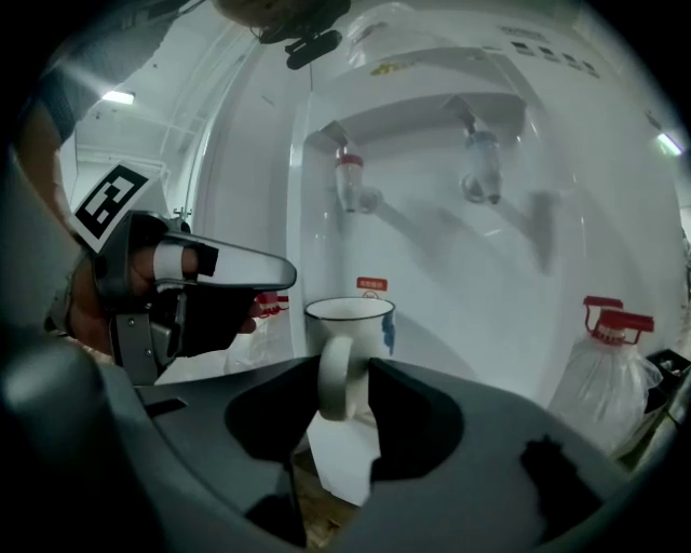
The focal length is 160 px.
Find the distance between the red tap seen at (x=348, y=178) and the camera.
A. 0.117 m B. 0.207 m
A. 0.117 m
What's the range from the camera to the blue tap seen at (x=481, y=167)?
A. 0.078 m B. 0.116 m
A. 0.078 m
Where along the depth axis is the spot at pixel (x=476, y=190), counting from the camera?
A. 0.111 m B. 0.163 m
A. 0.111 m
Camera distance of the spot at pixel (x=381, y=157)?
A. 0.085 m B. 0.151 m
B. 0.151 m
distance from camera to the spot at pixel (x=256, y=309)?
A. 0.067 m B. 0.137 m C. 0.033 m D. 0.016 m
B. 0.137 m
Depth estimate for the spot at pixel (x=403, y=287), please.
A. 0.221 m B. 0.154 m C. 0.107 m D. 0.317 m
B. 0.154 m
